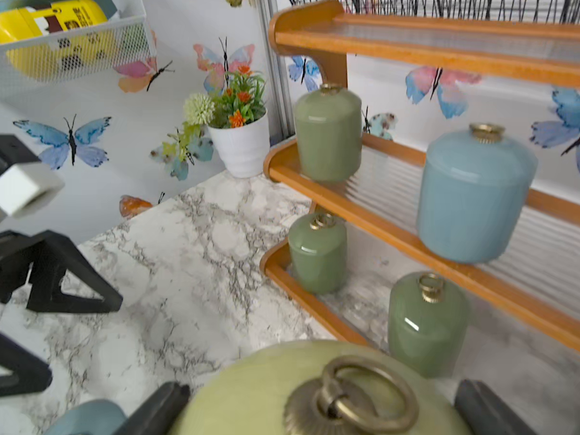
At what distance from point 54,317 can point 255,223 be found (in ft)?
1.05

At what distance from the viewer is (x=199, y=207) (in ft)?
2.14

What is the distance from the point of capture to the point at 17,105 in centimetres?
56.6

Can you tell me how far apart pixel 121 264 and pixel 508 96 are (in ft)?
2.11

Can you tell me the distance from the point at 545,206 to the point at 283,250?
1.035 feet

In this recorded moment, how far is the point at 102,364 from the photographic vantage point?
422 millimetres

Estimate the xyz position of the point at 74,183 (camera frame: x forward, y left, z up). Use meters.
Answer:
(0.654, 0.409, 0.060)

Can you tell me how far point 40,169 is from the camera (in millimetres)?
236

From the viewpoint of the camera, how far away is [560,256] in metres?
0.24

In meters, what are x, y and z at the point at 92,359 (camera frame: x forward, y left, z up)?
(0.430, 0.249, -0.169)

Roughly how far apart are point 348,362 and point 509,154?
0.20 meters

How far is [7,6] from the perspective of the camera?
41.5 centimetres

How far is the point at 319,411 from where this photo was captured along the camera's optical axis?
0.230ft

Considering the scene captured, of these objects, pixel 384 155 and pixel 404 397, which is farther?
pixel 384 155

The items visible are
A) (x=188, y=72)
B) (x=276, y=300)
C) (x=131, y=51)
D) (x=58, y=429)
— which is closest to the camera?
(x=58, y=429)

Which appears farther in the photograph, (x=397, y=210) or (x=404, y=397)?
(x=397, y=210)

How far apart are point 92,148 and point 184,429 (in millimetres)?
694

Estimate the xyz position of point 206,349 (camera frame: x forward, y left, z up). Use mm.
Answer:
(412, 102, -154)

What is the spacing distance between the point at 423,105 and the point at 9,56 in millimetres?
576

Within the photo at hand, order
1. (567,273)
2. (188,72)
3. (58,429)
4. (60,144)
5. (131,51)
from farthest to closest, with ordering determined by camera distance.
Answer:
(188,72) → (60,144) → (131,51) → (58,429) → (567,273)

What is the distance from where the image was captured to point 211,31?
2.284 feet

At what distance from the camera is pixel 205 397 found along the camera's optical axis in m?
0.08

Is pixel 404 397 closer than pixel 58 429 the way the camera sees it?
Yes
